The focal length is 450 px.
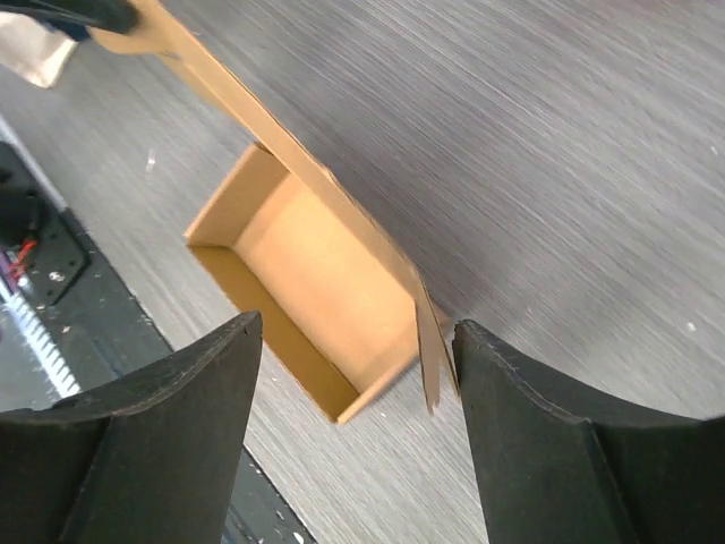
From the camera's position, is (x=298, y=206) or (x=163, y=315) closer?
(x=298, y=206)

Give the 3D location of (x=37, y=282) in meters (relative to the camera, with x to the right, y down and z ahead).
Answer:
(-0.332, 0.011, 0.446)

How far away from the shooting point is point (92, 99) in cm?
44.8

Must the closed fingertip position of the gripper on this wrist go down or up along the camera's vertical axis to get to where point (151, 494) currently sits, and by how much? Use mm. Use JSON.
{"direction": "down", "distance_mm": 20}

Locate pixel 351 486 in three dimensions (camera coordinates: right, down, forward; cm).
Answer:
(-0.9, 15.8, 32.5)

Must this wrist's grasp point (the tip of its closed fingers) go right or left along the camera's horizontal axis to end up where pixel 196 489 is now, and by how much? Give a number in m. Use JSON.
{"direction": "left", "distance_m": 0.033}

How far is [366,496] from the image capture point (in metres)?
0.320

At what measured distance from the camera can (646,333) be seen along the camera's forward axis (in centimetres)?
26.9

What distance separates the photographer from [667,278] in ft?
0.878

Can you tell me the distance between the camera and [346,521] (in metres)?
0.324

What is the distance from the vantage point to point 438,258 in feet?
1.037

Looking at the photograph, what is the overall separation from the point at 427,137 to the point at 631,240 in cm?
15.3

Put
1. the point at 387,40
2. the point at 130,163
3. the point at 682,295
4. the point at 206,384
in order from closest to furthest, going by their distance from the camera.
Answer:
the point at 206,384
the point at 682,295
the point at 387,40
the point at 130,163

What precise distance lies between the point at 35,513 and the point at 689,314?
0.314 meters

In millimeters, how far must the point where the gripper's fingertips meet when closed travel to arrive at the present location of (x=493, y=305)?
176

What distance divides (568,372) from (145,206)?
38.1 centimetres

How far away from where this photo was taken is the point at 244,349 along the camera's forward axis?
0.425 feet

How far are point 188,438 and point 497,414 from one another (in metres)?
0.067

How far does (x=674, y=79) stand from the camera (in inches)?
10.81

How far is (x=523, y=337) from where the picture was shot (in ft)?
0.961

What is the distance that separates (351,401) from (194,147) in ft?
0.867

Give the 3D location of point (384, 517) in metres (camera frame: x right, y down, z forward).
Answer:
(0.015, 0.175, 0.315)

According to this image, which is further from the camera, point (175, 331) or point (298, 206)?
point (175, 331)

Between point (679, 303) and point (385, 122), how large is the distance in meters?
0.230

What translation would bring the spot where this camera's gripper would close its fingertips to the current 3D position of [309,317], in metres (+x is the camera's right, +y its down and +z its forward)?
(-0.039, 0.018, 0.195)

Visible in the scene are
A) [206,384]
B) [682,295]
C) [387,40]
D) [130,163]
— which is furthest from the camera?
[130,163]

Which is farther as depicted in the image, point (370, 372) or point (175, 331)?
point (175, 331)
